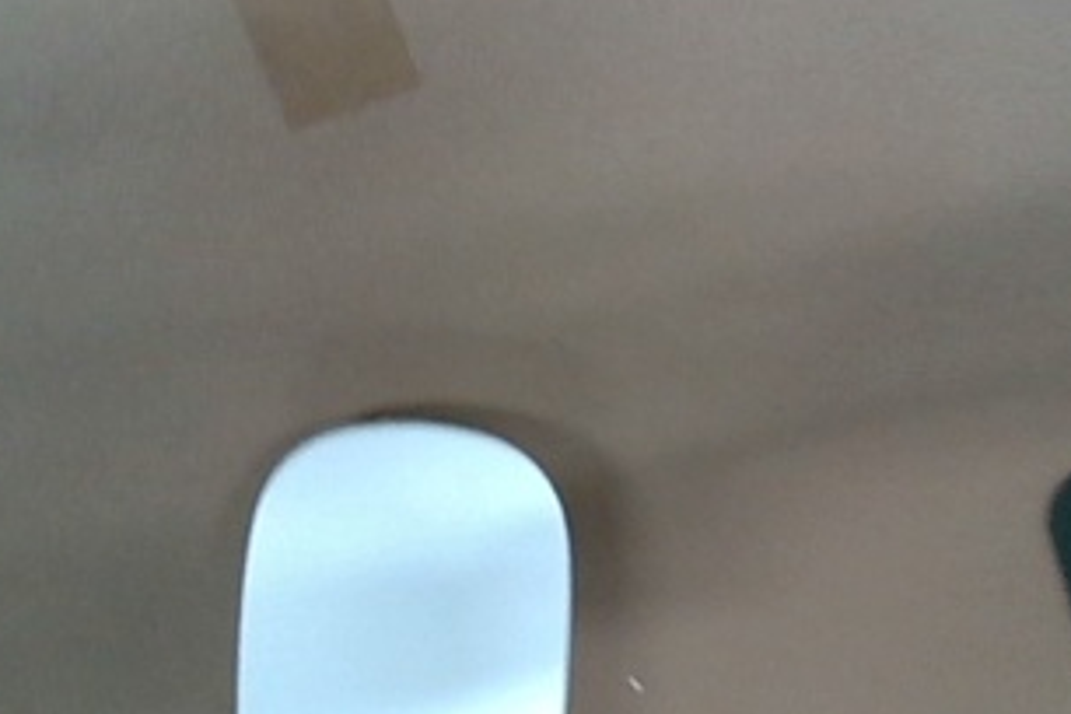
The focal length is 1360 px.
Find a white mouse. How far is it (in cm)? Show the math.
Location: (404, 638)
Edge pixels: (239, 687), (565, 687)
Apparent size = 565 - 239 = 326 px
True size ~ 5.9 cm
Distance = focal length * true size / apparent size = 1360 * 5.9 / 326 = 24.6 cm
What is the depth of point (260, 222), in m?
0.237
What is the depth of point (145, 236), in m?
0.238
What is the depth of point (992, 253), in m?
0.243
